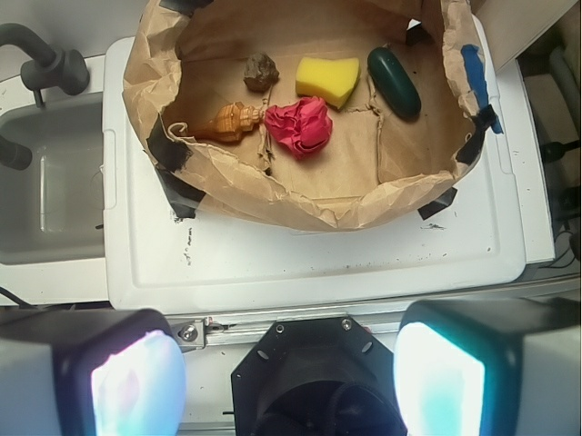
I'd like the distance from the camera to the white worktop @ (318, 254). Use a full sentence.
By my estimate, the white worktop @ (318, 254) is 28.7cm from the camera.

Find the depth of the surface at (247, 190). Use a full sentence.
Looking through the camera, the surface at (247, 190) is about 17.0cm away.

Give me the depth of the surface at (233, 21). Use a full sentence.
The camera sees the surface at (233, 21) at a depth of 28.1cm.

Camera-to-surface at (521, 105) range? Use a full sentence.
The estimated depth of the surface at (521, 105) from the camera is 28.7cm.

Estimate depth: the surface at (495, 187). Tell me briefly.
The camera is separated from the surface at (495, 187) by 28.3cm.

